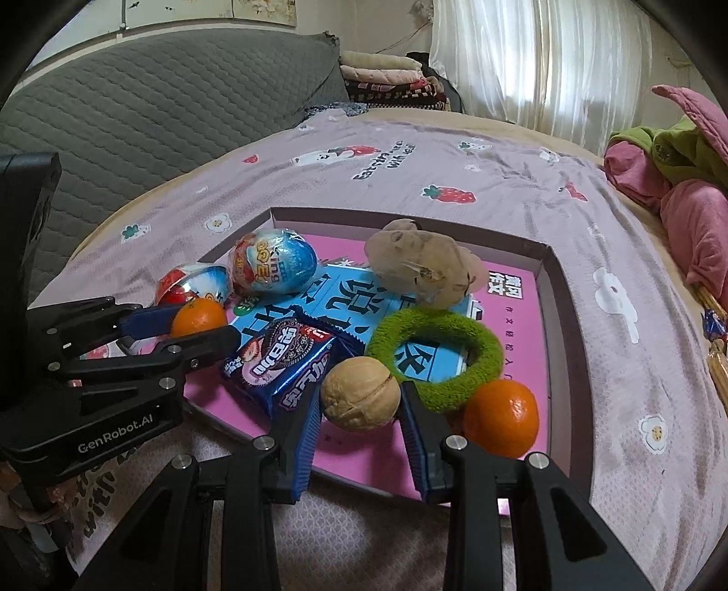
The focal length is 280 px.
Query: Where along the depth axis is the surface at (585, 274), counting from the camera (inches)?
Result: 8.8 in
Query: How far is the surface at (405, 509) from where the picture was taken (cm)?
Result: 10.9 cm
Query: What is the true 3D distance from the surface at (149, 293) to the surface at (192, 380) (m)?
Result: 0.164 m
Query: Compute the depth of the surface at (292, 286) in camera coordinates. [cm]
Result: 20.7 cm
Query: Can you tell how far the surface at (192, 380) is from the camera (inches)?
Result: 6.5 in
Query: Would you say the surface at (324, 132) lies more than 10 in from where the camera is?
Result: Yes
